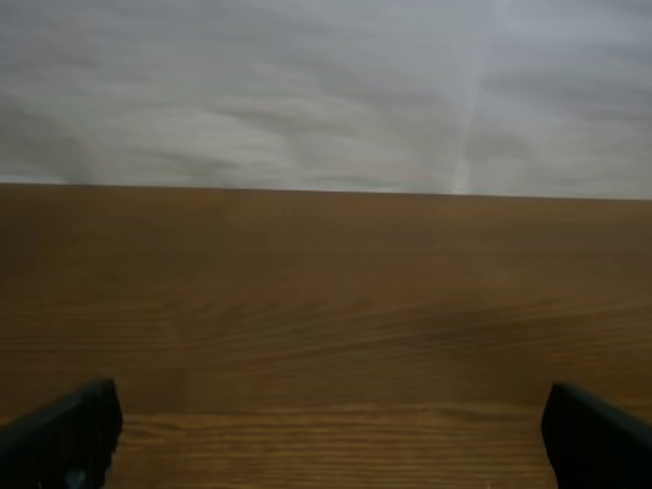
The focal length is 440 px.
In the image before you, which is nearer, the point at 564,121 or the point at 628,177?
the point at 564,121

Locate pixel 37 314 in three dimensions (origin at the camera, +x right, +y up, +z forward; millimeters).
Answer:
(-248, -60, 375)

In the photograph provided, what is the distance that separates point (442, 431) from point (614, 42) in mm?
566

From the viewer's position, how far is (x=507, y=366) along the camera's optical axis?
1.173 feet

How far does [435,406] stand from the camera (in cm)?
31.6

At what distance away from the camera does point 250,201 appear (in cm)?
60.1

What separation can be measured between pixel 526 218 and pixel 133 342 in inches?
20.41

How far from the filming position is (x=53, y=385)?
31.1cm

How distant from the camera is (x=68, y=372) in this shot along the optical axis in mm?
322

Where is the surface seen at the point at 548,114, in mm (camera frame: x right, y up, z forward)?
(313, 183, 618)

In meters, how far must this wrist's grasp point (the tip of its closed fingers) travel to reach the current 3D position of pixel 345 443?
0.212

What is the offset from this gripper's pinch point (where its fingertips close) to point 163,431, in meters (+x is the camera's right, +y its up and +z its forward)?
(-0.106, -0.086, 0.190)

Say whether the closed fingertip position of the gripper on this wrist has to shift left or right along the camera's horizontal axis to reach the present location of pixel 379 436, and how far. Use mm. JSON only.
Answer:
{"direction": "right", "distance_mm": 36}

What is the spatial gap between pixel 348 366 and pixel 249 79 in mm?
395

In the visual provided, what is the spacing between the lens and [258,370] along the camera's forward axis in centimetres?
33.7

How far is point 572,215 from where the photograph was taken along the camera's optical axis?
0.631 meters

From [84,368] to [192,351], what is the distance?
7.8 cm

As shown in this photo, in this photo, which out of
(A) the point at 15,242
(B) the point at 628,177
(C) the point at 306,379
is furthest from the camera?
(B) the point at 628,177

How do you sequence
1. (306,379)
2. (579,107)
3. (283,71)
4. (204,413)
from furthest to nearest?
(579,107)
(283,71)
(306,379)
(204,413)

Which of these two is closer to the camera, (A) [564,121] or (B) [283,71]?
(B) [283,71]

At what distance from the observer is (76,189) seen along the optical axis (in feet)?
1.970

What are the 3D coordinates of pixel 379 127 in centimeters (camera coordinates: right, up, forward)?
(7.4, 16.2, 61.0)

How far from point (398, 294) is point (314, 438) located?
0.184 m

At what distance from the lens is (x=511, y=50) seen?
1.876ft

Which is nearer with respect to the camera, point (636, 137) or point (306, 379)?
point (306, 379)

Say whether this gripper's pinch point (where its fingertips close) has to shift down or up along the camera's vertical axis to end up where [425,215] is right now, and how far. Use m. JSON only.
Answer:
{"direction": "up", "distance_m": 0.075}

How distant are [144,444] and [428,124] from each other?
51.5cm
